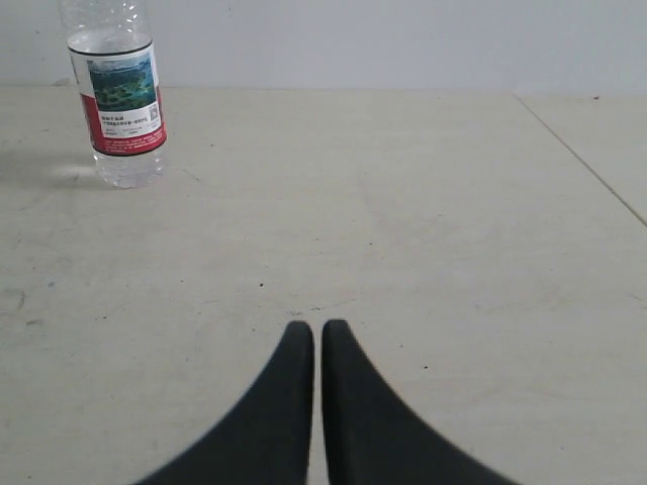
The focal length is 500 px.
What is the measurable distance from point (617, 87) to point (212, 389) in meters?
0.700

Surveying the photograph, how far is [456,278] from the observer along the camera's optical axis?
388 millimetres

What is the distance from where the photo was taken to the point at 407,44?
64.7 centimetres

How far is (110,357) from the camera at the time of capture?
0.315 metres

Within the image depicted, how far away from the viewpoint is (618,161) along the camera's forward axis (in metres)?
0.554

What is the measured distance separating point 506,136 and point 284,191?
0.288 metres

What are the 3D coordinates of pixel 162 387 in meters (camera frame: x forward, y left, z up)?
(0.298, 0.095, -0.098)

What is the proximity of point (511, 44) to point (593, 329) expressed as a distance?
43.9 centimetres

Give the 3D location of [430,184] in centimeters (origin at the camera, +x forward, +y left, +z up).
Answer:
(49.6, -10.8, 3.8)

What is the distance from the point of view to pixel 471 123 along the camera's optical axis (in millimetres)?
615

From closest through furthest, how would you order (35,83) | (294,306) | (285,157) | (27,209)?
(294,306), (27,209), (285,157), (35,83)

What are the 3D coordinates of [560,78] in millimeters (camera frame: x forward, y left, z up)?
(696, -331, 199)

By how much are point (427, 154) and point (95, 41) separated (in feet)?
1.108

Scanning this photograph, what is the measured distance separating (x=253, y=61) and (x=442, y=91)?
0.262m

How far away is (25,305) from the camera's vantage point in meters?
0.345

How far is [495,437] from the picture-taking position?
0.284m

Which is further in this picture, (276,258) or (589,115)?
(589,115)

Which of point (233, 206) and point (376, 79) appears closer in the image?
point (233, 206)

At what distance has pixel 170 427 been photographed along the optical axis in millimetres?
278

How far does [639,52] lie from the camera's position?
68.0 centimetres

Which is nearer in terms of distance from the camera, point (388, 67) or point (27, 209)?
point (27, 209)

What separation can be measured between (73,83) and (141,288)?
0.400 meters

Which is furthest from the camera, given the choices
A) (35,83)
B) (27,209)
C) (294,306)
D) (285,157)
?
(35,83)
